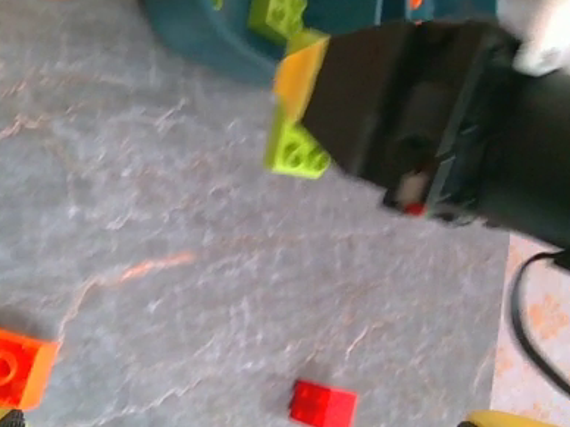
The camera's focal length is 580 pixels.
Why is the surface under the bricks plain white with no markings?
It isn't plain white; it is grey with pale, marble-like veins.

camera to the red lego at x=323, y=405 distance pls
I'd estimate 427 mm.

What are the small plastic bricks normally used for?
Building toy models

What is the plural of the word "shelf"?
The plural of "shelf" is "shelves".

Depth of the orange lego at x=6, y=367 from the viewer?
I'd estimate 254 mm.

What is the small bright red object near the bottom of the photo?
A toy building brick

